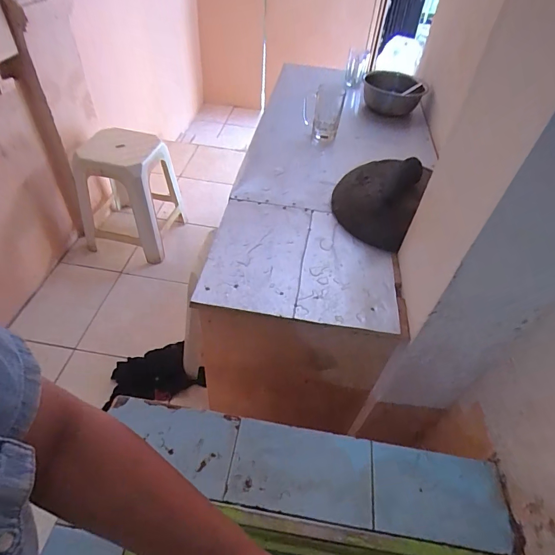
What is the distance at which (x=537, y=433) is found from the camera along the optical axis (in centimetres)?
49.1

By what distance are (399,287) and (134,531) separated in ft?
1.743

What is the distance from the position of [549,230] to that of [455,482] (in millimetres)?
362

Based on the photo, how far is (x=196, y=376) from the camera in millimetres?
1293

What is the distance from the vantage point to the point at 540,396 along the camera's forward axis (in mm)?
494

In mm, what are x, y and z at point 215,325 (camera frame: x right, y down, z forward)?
(-112, 87, 682)

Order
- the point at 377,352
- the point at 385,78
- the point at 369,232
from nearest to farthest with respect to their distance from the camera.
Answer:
the point at 377,352, the point at 369,232, the point at 385,78

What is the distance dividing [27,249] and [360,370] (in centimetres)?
144.0

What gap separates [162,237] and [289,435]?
4.142 ft

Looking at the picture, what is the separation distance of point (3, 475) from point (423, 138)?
1260 millimetres

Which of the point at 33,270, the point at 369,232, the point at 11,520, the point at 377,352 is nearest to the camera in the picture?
the point at 11,520

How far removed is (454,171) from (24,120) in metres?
1.417

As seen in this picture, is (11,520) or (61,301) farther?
(61,301)

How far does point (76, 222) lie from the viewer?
166.2cm

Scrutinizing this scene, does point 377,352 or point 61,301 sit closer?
point 377,352

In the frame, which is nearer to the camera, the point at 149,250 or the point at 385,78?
the point at 385,78

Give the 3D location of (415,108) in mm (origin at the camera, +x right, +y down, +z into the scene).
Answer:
(443, -544, 1212)

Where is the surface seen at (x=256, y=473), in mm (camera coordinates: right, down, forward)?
(-29, 272, 523)

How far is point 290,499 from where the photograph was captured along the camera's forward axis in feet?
1.644

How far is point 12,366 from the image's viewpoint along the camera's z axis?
0.252 metres

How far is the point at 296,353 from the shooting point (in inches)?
27.38

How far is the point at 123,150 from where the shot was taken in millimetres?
1530

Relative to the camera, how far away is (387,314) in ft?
2.011
